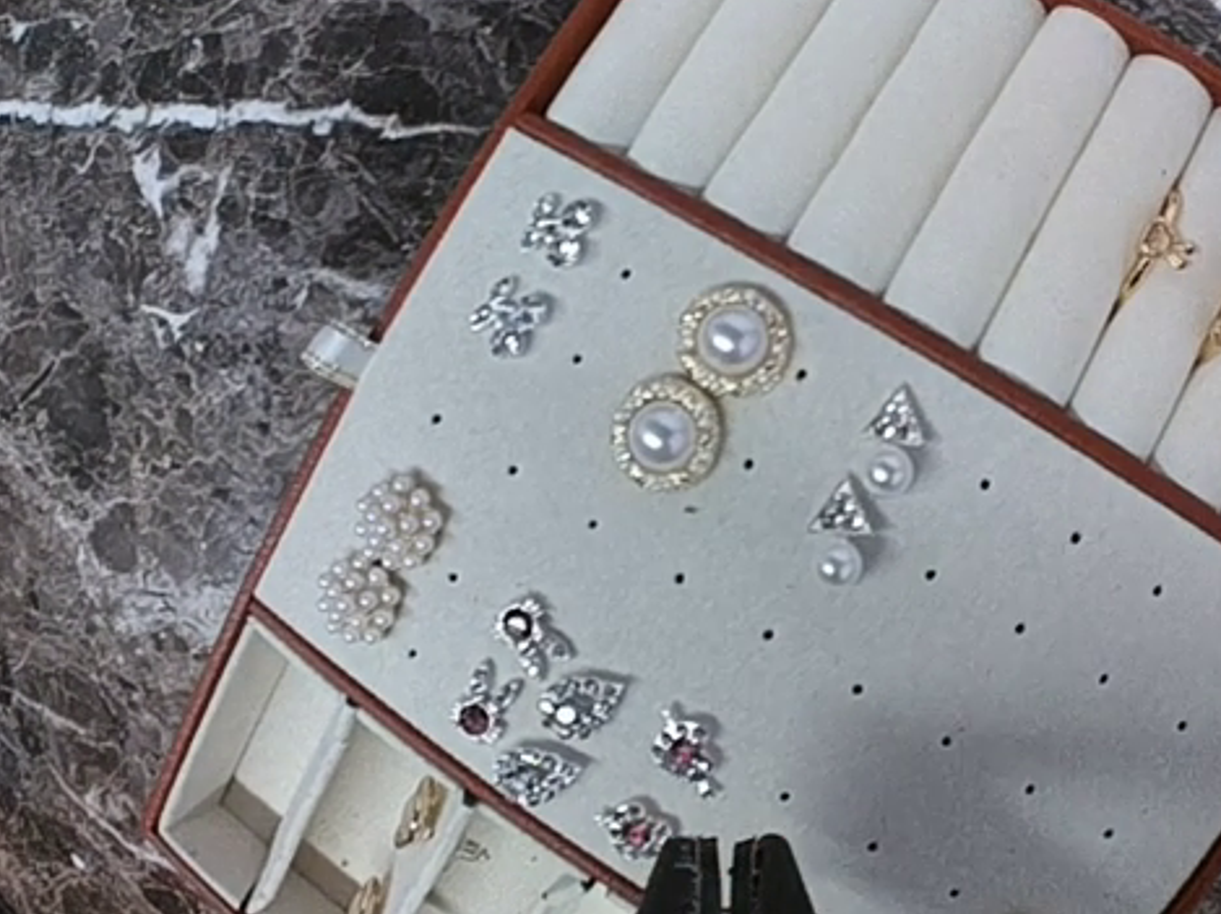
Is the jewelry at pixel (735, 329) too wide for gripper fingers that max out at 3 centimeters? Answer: No
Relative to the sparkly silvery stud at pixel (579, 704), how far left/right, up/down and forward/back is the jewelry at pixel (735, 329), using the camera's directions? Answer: 2.2 centimeters right; 5.2 centimeters up; 0.2 centimeters back
